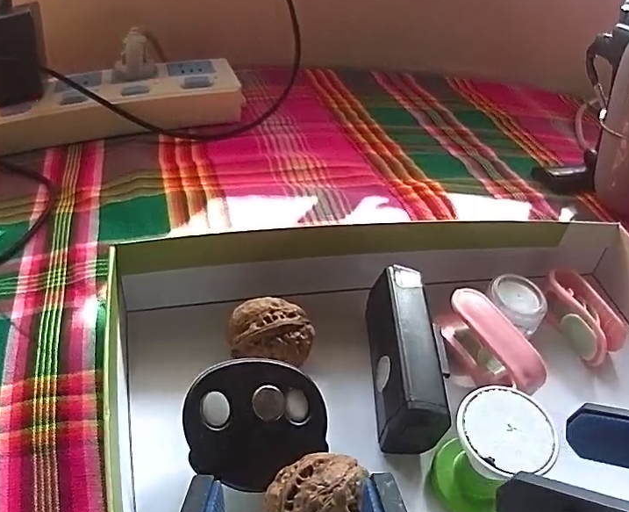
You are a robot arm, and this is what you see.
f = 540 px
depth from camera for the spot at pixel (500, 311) 21.3 cm
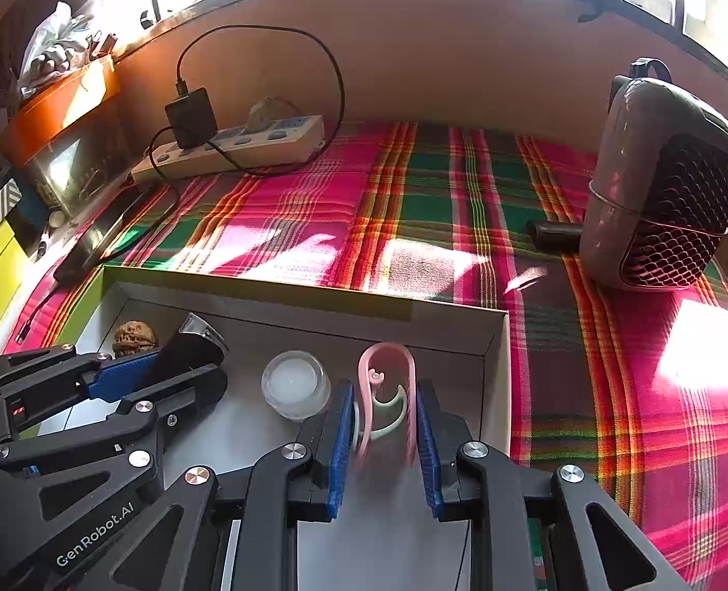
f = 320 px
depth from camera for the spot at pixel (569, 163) 26.8 cm
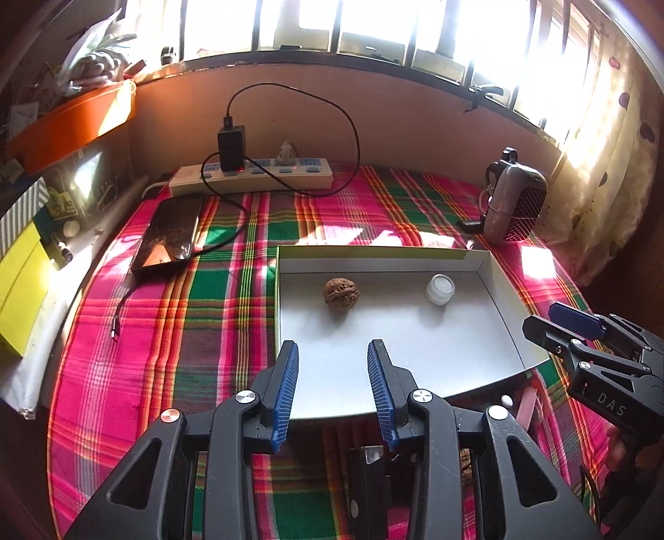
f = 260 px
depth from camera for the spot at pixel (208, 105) 33.6 cm
